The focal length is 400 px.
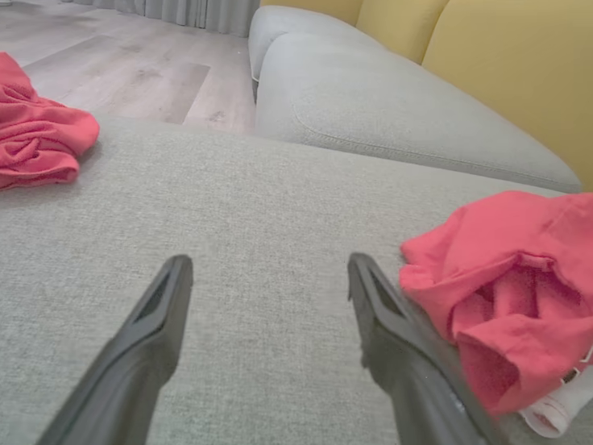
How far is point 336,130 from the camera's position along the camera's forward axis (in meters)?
0.630

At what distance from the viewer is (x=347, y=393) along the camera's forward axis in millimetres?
173

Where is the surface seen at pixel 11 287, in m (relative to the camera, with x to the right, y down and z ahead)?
(-0.136, 0.031, 0.176)

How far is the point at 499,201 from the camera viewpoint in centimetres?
24.4

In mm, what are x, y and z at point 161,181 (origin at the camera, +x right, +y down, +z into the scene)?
(-98, -30, 282)

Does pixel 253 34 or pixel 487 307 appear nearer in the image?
pixel 487 307

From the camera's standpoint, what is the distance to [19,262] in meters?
0.190

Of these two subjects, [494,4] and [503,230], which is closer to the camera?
[503,230]

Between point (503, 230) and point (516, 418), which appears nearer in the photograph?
point (516, 418)

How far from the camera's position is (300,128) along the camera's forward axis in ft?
2.108

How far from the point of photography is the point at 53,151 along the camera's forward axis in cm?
25.1

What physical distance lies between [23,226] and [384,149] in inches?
20.57

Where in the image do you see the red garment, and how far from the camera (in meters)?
[557, 291], 0.200 meters

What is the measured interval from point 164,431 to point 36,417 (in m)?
0.048

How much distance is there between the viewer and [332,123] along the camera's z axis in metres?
0.640

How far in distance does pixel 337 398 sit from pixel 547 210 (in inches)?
6.45

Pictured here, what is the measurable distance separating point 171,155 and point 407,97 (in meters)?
0.595

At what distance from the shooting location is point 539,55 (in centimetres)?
97.6
